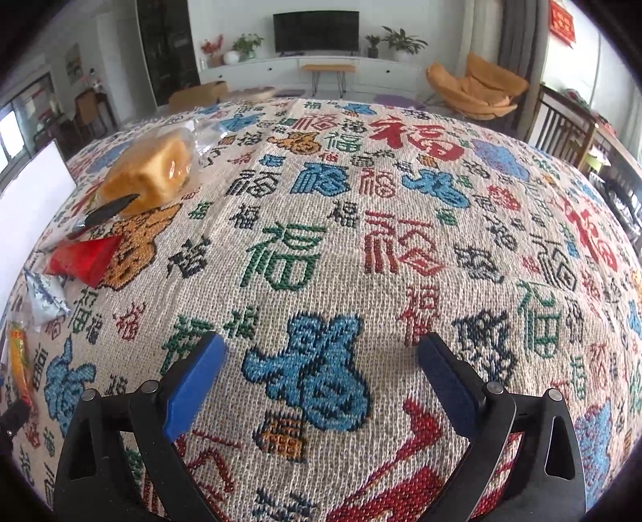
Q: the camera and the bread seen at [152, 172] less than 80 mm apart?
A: No.
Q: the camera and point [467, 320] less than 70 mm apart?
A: No.
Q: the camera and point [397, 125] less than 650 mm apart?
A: Yes.
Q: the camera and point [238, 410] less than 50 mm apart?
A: No.
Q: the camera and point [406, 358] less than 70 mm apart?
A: No.
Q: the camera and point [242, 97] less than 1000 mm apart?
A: No.
